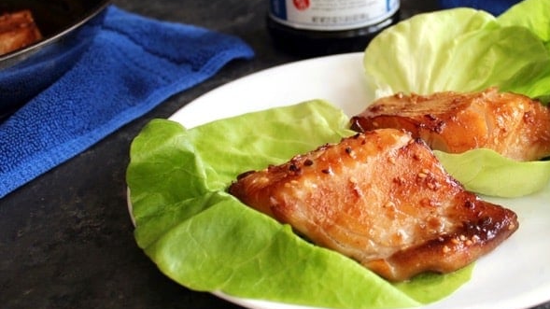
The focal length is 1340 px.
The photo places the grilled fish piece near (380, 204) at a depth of 0.580 metres.
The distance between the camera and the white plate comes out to 0.562 metres.
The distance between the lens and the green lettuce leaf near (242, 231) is 0.561 metres.
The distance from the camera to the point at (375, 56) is 0.729 metres.
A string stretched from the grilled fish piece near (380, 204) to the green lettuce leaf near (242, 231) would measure 0.062 metres.
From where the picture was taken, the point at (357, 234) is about 0.569 metres away.
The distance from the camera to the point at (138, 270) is 0.600 metres.
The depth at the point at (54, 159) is 0.692 metres.
